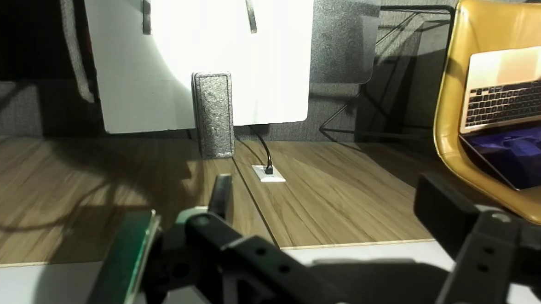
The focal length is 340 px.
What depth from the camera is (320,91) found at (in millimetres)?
1616

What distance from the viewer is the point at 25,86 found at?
1.233 metres

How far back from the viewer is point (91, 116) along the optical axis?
4.343ft

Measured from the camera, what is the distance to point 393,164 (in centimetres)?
138.4

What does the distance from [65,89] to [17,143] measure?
0.842 feet

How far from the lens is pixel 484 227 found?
0.111 m

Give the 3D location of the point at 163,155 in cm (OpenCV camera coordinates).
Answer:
(-39.6, 1.4, 124.2)

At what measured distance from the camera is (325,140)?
169.9 centimetres

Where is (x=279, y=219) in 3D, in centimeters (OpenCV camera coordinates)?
(2.3, 17.1, 85.1)

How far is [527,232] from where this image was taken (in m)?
0.118

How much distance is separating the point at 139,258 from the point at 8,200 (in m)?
0.944

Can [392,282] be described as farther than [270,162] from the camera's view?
No

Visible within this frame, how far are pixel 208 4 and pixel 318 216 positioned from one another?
24.30 inches

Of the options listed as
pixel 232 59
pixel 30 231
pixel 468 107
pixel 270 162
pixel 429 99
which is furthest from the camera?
pixel 429 99

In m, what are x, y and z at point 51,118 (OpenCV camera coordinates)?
(-0.847, -0.128, 1.290)

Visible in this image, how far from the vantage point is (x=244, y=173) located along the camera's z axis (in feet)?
3.736

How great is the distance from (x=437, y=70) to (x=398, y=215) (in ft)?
3.191

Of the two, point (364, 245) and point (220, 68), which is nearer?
point (220, 68)

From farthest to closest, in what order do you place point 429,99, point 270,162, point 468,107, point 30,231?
point 429,99, point 270,162, point 468,107, point 30,231

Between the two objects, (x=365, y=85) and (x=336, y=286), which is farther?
(x=365, y=85)

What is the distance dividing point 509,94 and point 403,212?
1.386 feet

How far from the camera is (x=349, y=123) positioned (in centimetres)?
170.9

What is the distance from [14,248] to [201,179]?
0.509m
